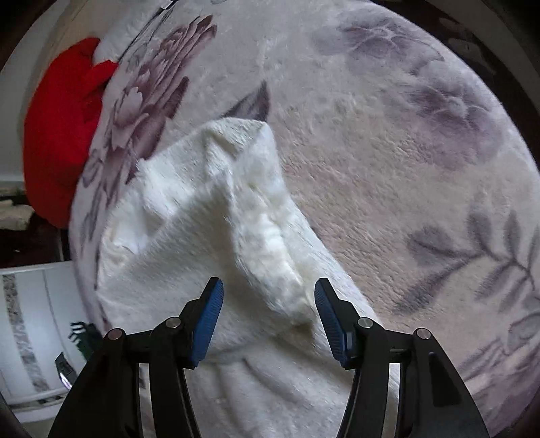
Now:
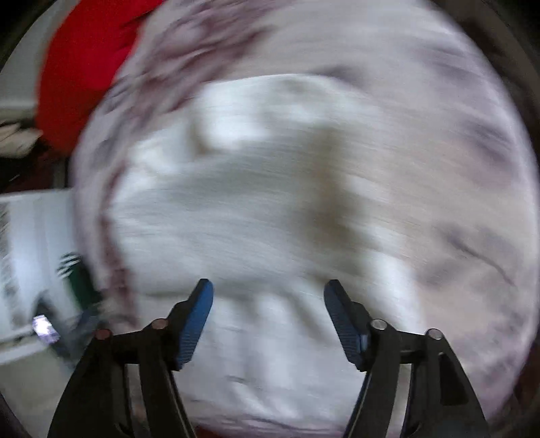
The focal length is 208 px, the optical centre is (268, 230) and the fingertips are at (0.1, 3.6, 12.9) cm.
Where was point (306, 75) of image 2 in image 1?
[224, 116]
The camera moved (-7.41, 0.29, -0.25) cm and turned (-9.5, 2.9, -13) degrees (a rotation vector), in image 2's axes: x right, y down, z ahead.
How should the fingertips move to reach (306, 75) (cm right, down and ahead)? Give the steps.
Same point in image 1: (224, 116)
Lens distortion: too large to triangulate
Depth ~ 19.9 cm
Right of the camera ~ 4.6 cm
Down from the camera ~ -19.0 cm
Offset = (right, down, depth) - fingertips = (4.6, -19.0, 19.9) - (0.1, 3.6, 12.9) = (4.5, -22.6, 7.0) cm
Between the fingers? no
